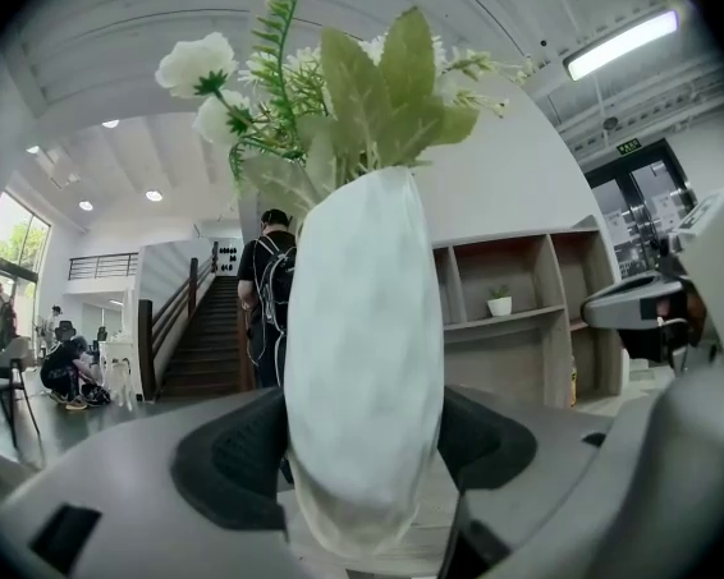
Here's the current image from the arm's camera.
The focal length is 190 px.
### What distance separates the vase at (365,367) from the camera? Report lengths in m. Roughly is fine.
approx. 0.06 metres

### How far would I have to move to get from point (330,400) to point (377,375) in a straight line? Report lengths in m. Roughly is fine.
approx. 0.02 metres

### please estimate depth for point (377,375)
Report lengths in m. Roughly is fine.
approx. 0.06 metres

